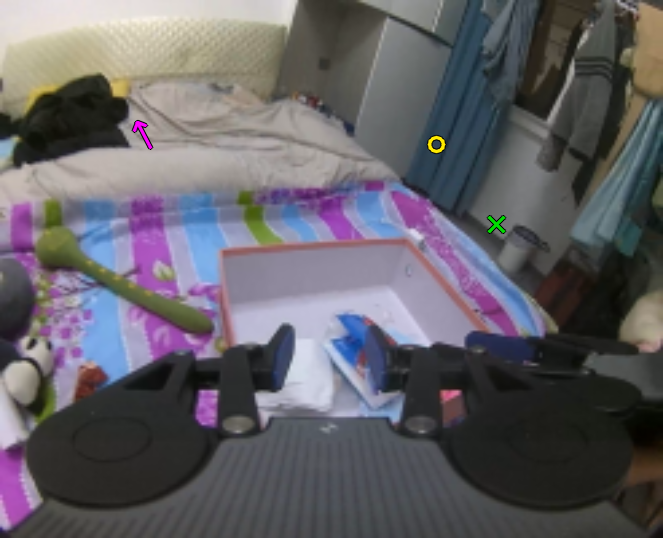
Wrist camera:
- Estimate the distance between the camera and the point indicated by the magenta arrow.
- about 2.7 ft
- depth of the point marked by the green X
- about 7.3 ft
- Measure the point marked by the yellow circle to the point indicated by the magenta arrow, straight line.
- about 7.2 ft
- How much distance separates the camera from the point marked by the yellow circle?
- about 7.7 ft
